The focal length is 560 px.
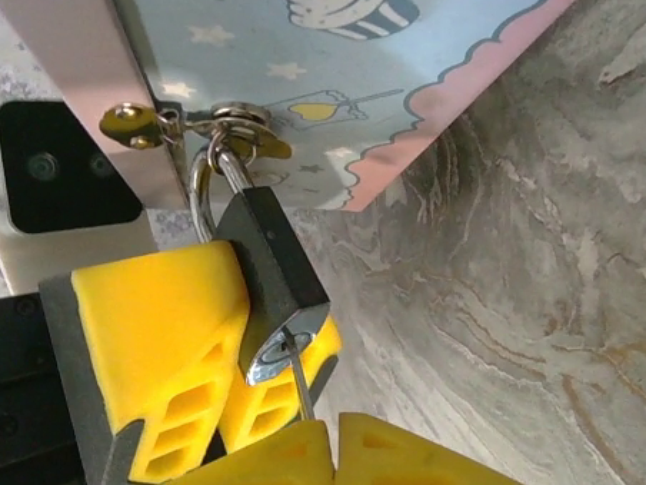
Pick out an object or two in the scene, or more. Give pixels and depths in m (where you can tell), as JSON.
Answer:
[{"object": "key", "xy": [300, 388], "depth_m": 0.104}, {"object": "padlock", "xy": [270, 268], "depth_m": 0.094}, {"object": "pale-blue cartoon tin", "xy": [368, 20]}]

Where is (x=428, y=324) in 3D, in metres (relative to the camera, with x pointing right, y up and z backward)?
(0.035, -0.027, -0.184)

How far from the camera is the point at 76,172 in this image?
165 millimetres

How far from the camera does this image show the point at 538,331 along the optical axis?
0.124 metres

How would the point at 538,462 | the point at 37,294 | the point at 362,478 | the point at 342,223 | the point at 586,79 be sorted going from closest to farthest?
the point at 362,478 < the point at 586,79 < the point at 538,462 < the point at 37,294 < the point at 342,223

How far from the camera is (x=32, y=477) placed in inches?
5.15

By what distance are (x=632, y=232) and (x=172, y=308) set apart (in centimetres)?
8.0

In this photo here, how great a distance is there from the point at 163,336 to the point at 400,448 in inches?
1.72

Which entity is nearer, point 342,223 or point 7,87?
point 342,223

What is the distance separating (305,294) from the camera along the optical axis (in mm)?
90

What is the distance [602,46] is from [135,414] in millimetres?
103

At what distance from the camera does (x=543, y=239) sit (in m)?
0.120

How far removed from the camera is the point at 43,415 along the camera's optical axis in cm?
13.7

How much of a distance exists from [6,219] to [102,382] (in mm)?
84

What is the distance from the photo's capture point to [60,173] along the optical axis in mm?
162

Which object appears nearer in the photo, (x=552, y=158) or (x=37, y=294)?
(x=552, y=158)

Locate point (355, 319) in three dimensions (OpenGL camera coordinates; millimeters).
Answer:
(15, -37, -269)

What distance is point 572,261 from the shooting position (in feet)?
0.364
